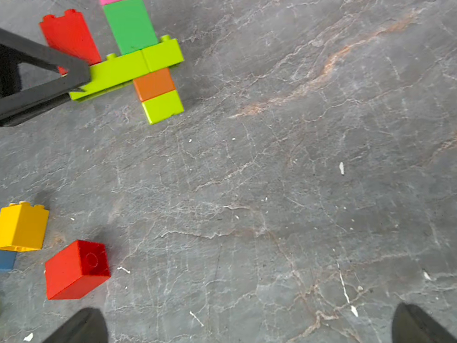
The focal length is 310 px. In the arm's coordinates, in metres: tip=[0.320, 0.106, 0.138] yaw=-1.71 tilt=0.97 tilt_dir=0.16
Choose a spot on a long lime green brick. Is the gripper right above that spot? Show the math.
Long lime green brick: pixel (121, 71)
Spot straight below the gripper: (328, 313)
Offset right in the image: about -0.136 m
Offset up in the image: about 0.165 m
Image right, in the arm's axes = (cos(yaw), sin(yaw)) = (cos(-1.71), sin(-1.71)) = (-0.139, -0.990)
Image up, in the arm's axes = (-sin(yaw), cos(yaw)) = (0.990, -0.139)
Move = offset right * image right + offset up * image up = -0.136 * (-0.139, -0.990) + 0.165 * (0.990, -0.139) = (0.182, 0.112) m
Target = tip + move = (0.320, 0.106) + (0.182, 0.112) = (0.502, 0.218) m
Length of the move = sqrt(0.182^2 + 0.112^2) = 0.214 m
Lined up (within 0.02 m)? 0.214 >= 0.02, so no
